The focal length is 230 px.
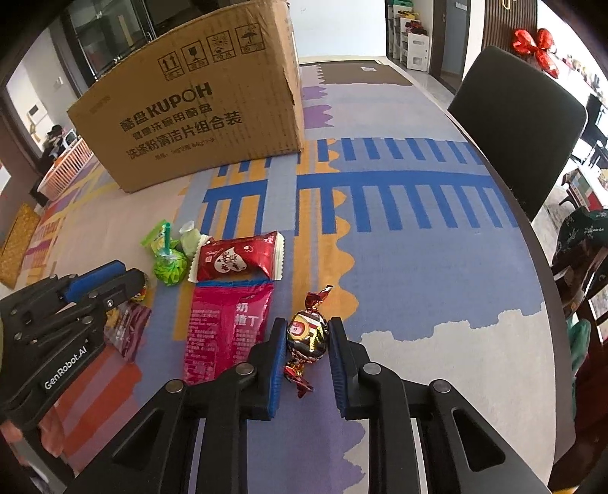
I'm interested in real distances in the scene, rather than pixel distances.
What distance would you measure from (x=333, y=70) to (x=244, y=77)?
337 millimetres

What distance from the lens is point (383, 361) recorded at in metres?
0.116

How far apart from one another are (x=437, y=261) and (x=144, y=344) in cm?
21.7

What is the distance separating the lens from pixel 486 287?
4.90 inches

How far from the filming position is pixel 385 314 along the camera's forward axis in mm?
129

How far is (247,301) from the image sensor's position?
128 millimetres

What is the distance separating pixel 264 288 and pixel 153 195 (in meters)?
0.189

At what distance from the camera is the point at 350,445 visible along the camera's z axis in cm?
9.6

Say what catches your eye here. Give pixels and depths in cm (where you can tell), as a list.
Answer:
- pink packet (228, 323): 11.9 cm
- foil-wrapped round candy (307, 334): 10.8 cm
- red heart packet (237, 260): 13.7 cm
- dark chair (520, 125)
- cardboard box (197, 110): 14.8 cm

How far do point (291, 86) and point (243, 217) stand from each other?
0.374 ft

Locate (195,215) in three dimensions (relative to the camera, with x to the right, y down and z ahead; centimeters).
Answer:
(-9.9, -4.1, 18.7)

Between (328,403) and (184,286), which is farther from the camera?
(184,286)

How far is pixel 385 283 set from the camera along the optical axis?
13.8 cm

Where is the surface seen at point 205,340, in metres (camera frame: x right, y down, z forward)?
(-0.057, 0.044, 0.117)

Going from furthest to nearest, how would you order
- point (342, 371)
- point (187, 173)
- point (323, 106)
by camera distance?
1. point (323, 106)
2. point (187, 173)
3. point (342, 371)

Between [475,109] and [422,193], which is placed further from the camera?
[475,109]

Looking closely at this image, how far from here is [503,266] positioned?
12.9 centimetres

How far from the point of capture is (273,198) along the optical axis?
18.2 centimetres
